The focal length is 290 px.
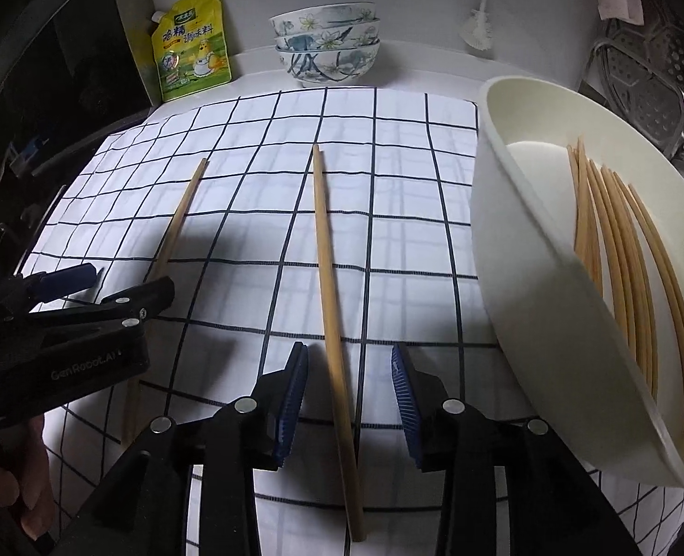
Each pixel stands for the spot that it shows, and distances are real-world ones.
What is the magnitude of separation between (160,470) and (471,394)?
123 millimetres

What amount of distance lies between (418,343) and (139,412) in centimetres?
14.8

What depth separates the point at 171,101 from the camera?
32.2cm

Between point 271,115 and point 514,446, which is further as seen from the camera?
point 271,115

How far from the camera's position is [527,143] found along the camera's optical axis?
6.83 inches

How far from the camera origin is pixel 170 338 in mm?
131

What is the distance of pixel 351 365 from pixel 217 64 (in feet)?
1.42

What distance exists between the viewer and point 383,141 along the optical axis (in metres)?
0.21

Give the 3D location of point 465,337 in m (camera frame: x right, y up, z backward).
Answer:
(0.059, -0.028, -0.127)

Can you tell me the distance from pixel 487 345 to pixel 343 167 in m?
0.15

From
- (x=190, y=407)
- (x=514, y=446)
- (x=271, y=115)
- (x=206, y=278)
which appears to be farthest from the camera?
(x=271, y=115)

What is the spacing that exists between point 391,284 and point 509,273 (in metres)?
0.07

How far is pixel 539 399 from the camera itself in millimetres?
85

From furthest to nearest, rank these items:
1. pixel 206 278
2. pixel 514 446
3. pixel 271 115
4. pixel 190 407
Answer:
1. pixel 271 115
2. pixel 206 278
3. pixel 190 407
4. pixel 514 446

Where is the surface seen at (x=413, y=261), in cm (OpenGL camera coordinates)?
(3.8, 0.9, -15.0)

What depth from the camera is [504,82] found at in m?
0.12

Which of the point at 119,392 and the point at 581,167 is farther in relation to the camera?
the point at 581,167

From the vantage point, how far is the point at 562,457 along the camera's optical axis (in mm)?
46

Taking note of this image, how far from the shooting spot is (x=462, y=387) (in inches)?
4.51

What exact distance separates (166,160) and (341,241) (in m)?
0.20

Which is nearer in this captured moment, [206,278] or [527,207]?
[527,207]

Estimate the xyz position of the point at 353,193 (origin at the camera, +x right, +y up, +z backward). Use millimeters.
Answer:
(7, 54, -177)

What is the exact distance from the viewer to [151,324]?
13.5 centimetres
